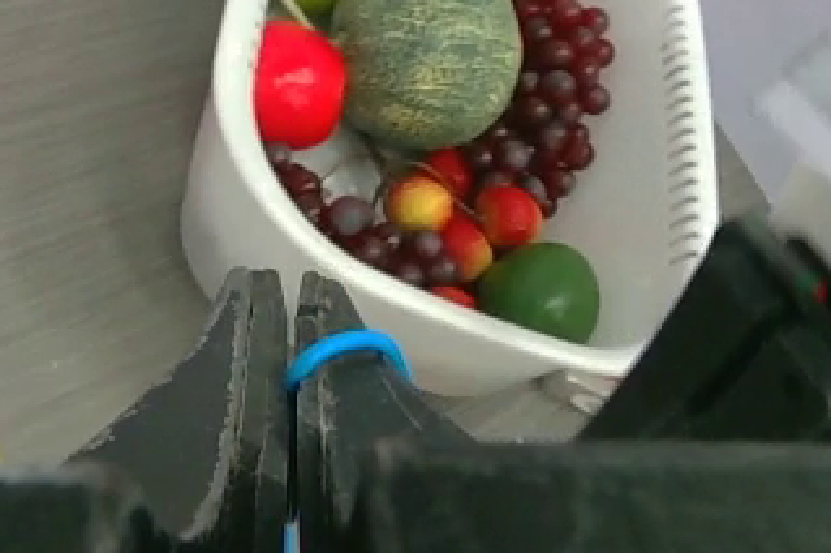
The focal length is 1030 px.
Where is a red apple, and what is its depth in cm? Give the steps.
Pixel: (298, 63)
Opposite edges: (294, 147), (305, 28)
Size in the image = sqrt((305 - 294)**2 + (147 - 28)**2) = 120 px
Actual size ~ 6.7 cm
Distance = focal length * actual size / size in the image = 1030 * 6.7 / 120 = 57.5 cm
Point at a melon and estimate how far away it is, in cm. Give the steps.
Pixel: (425, 29)
Opposite edges: (346, 63), (519, 35)
Size in the image = sqrt((519 - 346)**2 + (63 - 35)**2) = 175 px
Actual size ~ 10.2 cm
Distance = focal length * actual size / size in the image = 1030 * 10.2 / 175 = 60.0 cm
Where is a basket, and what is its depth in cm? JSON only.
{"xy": [639, 215], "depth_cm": 59.0}
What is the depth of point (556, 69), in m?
0.634
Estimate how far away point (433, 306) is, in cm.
45.4
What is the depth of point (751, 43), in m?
0.856
